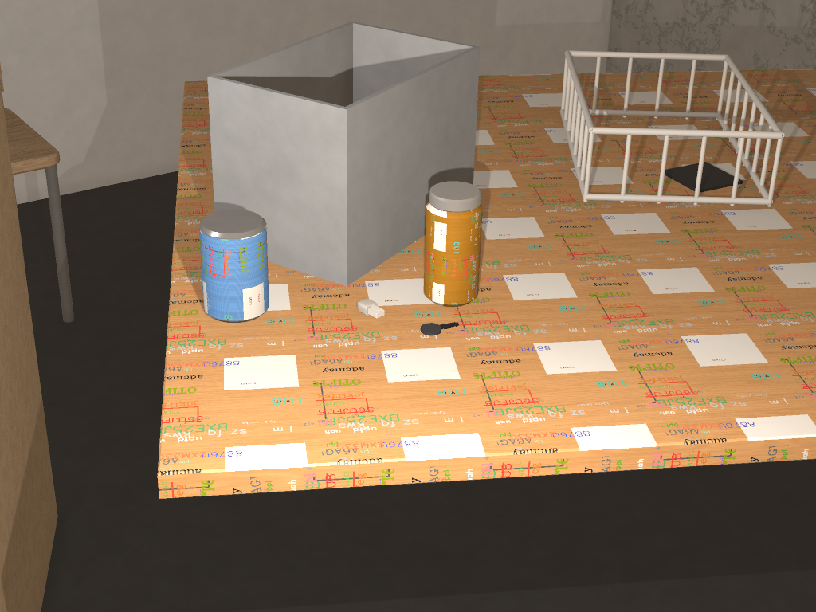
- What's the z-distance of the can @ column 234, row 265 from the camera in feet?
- about 5 ft
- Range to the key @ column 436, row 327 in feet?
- about 5 ft
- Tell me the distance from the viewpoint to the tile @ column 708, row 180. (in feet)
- about 6 ft
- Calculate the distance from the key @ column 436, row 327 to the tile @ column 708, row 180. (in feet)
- about 2 ft
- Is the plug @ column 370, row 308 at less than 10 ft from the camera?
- yes
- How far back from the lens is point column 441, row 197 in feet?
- about 5 ft
